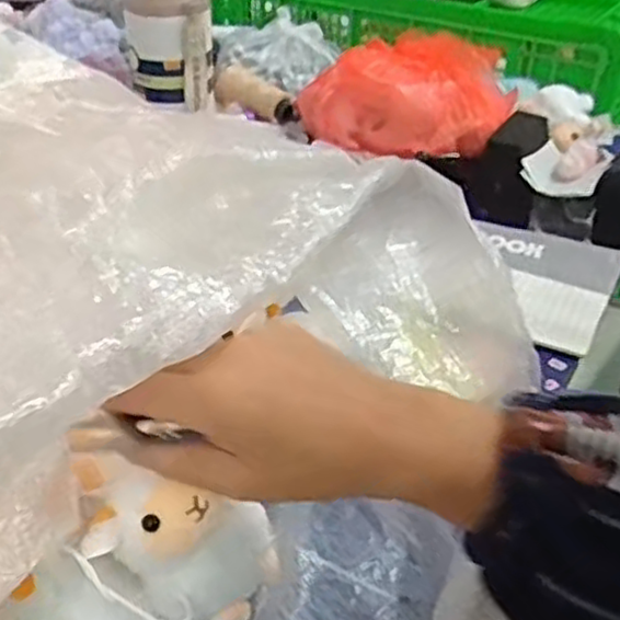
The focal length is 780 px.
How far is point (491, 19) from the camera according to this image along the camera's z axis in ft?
3.25

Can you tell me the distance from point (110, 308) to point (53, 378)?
0.119 ft

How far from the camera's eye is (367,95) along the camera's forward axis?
0.86 metres

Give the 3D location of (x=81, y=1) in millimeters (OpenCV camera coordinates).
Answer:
(-328, -442, 1117)

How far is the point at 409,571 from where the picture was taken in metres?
0.46

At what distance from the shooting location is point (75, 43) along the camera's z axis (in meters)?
1.00

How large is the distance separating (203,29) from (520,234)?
395mm

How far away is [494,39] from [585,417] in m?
0.80

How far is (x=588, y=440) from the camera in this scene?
0.968 feet

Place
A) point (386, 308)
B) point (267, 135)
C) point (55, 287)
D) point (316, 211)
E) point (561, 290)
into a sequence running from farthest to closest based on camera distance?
point (267, 135), point (561, 290), point (386, 308), point (316, 211), point (55, 287)

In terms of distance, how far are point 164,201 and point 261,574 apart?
7.26 inches

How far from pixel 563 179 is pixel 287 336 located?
0.53m

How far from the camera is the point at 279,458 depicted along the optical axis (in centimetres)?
30.6

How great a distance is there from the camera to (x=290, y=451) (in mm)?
306

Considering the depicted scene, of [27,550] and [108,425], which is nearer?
[27,550]

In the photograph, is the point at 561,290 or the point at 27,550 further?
the point at 561,290

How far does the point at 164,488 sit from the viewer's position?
0.34 metres

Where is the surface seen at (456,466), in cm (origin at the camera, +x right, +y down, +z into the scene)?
(5.6, 6.0, 30.7)

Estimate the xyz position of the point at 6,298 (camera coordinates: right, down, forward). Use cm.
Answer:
(-10.3, -0.4, 25.9)

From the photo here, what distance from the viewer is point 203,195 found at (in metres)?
0.37

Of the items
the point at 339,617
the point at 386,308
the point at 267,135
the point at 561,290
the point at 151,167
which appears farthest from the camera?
the point at 267,135

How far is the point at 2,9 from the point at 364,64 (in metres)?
0.63

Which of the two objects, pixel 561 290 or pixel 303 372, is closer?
pixel 303 372
